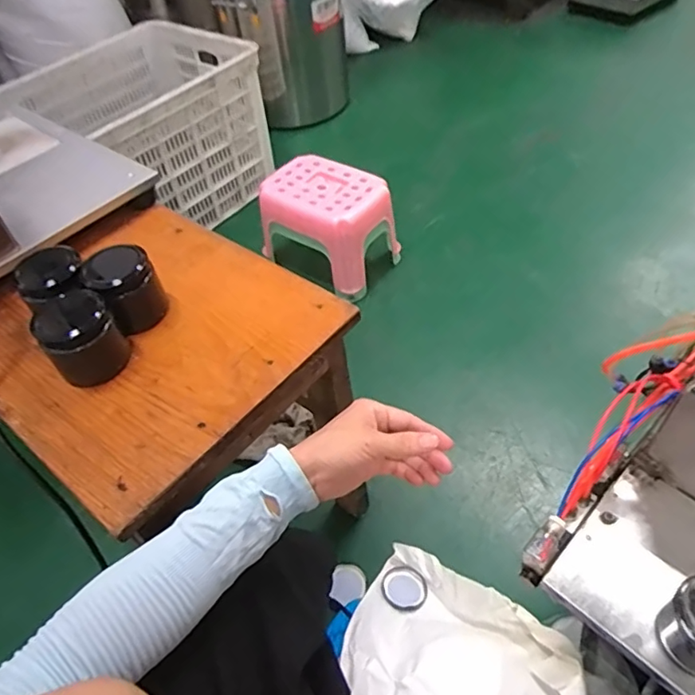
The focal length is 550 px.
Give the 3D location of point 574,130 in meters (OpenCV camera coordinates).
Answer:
(0.673, -0.644, 1.639)

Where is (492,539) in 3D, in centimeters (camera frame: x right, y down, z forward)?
(22.4, 29.7, 85.6)

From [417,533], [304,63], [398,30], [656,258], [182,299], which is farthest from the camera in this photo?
[398,30]

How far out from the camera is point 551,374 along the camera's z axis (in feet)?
3.46

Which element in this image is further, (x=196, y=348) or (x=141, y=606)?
(x=196, y=348)

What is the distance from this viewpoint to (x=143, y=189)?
68.3cm

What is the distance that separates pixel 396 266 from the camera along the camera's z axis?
4.192 feet

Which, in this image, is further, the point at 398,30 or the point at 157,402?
the point at 398,30

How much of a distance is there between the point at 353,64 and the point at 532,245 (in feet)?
3.73

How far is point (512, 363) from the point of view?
42.69 inches

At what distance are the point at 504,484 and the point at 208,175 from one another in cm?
100.2

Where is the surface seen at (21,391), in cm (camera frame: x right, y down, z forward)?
(-30.7, 4.2, 52.0)

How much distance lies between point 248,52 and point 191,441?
3.710 feet

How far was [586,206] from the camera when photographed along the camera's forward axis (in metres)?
1.38

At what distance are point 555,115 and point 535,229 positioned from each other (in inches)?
24.48

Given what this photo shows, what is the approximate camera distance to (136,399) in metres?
0.51

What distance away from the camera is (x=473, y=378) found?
1061 mm

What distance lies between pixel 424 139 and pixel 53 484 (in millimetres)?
1447

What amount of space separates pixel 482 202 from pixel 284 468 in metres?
1.18

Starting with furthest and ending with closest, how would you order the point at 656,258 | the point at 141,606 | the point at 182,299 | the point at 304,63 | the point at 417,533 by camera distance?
the point at 304,63 > the point at 656,258 > the point at 417,533 > the point at 182,299 > the point at 141,606

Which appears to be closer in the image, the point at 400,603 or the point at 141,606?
the point at 141,606

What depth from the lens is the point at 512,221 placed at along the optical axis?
4.489 ft

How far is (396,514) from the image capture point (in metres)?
0.91
